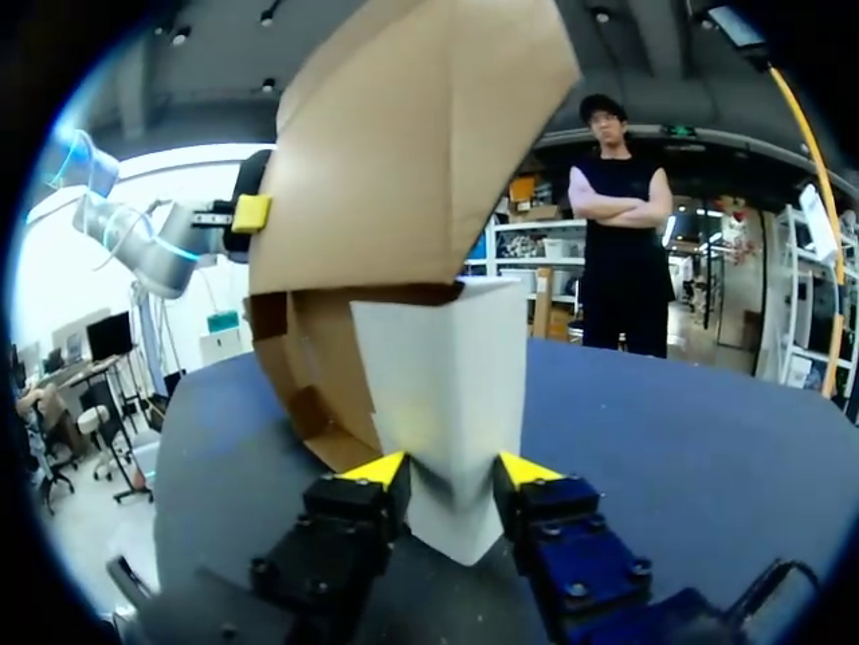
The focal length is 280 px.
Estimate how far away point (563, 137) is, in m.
2.308
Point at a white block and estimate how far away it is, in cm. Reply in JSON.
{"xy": [451, 389], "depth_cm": 8.3}
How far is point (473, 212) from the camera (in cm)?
6.7
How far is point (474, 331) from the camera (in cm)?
8.3
